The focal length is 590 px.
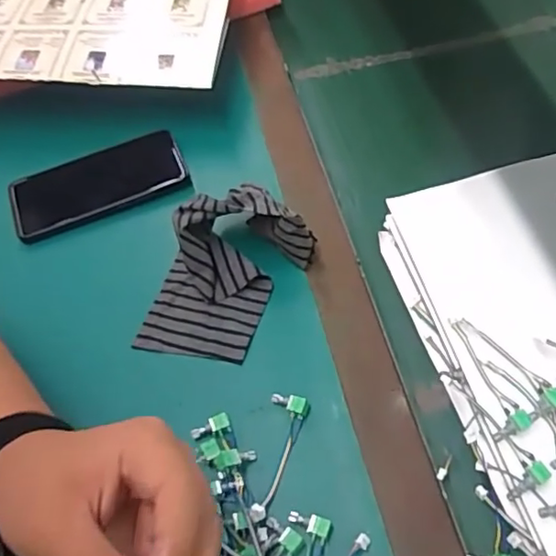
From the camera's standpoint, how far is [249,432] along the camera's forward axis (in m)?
0.444

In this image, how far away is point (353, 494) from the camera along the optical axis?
40.2 cm

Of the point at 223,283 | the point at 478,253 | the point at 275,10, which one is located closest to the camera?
the point at 478,253

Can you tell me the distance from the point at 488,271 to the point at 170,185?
31.6cm

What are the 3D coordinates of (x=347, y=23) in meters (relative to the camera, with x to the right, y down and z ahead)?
(0.094, -0.338, 0.789)

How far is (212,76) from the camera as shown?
1.987ft

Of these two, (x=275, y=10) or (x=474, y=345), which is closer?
(x=474, y=345)

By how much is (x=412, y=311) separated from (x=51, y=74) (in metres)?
0.423

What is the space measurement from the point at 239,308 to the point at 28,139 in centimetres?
32.2

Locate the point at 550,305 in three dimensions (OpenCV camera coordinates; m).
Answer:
(0.203, 0.020, 0.419)

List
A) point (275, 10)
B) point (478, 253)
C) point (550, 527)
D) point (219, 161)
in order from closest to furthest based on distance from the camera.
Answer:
point (550, 527)
point (478, 253)
point (219, 161)
point (275, 10)

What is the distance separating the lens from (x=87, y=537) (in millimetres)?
252

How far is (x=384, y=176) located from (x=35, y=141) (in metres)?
0.366

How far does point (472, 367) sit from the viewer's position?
16.07 inches

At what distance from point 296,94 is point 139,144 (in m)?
0.192

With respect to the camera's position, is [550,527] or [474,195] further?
[474,195]

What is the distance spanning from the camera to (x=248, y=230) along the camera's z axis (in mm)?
546

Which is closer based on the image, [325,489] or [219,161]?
[325,489]

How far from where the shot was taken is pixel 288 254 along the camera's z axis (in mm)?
507

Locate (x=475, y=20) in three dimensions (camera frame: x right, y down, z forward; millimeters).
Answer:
(251, -325, 733)

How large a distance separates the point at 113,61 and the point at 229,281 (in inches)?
10.83

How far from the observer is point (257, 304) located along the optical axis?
19.65 inches

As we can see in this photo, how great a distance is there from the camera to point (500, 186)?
0.491 m
